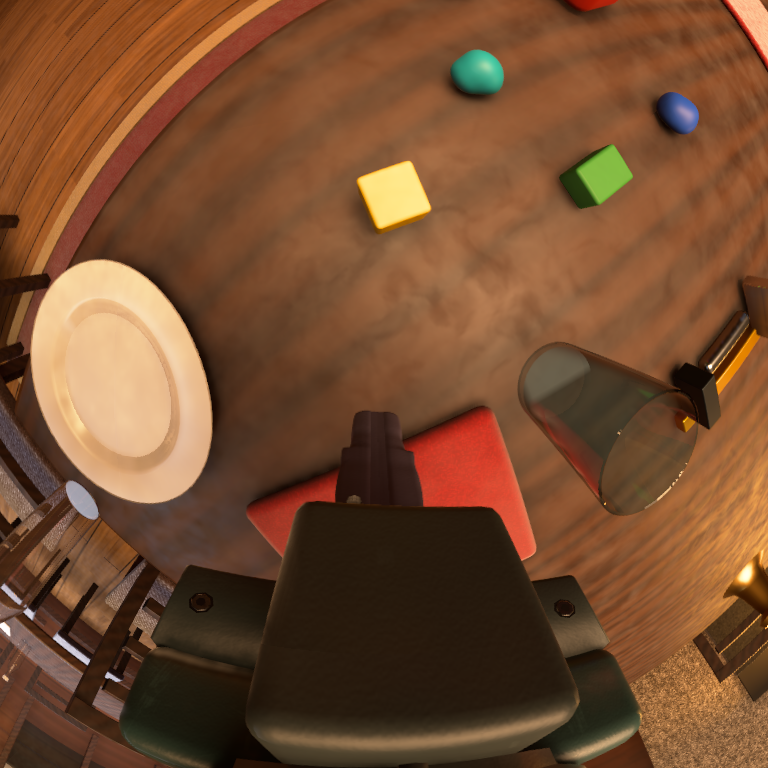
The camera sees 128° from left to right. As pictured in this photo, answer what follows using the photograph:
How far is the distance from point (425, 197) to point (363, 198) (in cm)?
3.5

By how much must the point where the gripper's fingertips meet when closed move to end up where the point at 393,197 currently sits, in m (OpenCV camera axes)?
(0.009, -0.125, 0.005)

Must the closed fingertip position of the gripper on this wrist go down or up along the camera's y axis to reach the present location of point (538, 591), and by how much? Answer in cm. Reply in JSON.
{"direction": "down", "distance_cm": 2.0}

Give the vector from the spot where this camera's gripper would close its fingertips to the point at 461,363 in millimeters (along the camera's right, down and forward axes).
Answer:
(59, -36, 74)

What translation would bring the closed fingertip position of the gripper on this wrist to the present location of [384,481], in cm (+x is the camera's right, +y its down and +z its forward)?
(0.4, 1.1, -5.8)

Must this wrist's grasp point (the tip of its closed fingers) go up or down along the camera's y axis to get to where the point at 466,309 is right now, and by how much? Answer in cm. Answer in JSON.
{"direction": "up", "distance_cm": 7.2}

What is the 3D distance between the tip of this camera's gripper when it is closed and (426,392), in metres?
0.088

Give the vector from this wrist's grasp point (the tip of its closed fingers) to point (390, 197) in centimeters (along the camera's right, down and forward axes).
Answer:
(0.8, -12.5, 0.5)

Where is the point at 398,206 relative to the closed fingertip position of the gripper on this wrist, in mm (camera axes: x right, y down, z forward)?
(12, -120, 7)

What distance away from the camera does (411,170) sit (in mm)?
168

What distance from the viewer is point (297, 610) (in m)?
0.029

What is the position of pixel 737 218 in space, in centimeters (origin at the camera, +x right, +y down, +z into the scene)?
(38.2, -17.9, 19.7)

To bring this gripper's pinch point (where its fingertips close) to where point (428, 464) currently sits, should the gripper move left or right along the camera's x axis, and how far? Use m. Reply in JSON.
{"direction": "right", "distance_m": 0.036}

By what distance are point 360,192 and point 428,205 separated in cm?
4.0

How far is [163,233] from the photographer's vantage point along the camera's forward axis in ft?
0.658

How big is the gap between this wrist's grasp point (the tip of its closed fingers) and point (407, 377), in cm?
8.2

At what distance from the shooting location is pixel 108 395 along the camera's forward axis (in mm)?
234

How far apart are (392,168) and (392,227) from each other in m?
0.037

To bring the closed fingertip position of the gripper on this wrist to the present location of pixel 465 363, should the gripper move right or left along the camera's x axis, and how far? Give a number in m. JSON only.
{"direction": "right", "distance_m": 0.062}

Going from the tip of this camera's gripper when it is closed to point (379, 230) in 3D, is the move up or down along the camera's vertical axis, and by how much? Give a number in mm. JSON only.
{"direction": "up", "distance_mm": 110}
